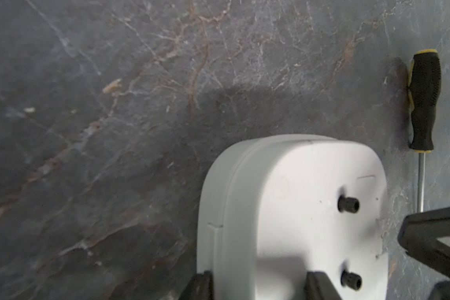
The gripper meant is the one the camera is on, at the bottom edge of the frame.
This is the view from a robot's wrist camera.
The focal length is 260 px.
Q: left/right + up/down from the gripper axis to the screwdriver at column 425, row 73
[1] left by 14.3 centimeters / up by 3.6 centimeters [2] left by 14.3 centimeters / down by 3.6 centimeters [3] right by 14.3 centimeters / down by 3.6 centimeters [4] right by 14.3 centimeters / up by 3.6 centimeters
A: 4
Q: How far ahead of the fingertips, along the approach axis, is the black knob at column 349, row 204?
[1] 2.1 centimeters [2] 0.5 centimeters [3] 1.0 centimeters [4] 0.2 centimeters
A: 1
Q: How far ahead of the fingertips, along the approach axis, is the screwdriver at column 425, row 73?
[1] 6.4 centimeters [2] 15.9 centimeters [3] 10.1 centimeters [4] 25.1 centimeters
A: 2
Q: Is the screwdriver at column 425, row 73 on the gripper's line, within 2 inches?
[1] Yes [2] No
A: 2
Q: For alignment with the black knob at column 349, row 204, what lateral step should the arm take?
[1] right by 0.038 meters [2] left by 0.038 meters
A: 1
